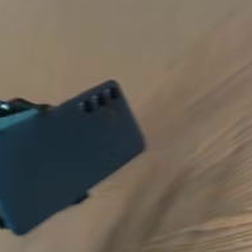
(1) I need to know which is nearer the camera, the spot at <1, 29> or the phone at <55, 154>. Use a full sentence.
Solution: Comparing how far the spot at <1, 29> and the phone at <55, 154> are from the camera, the nearer is the phone at <55, 154>.
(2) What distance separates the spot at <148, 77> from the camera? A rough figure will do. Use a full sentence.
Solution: From the look of it, the spot at <148, 77> is 84 centimetres from the camera.
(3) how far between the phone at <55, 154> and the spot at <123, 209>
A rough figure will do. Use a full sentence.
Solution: Taking depth into account, the phone at <55, 154> and the spot at <123, 209> are 30 centimetres apart.
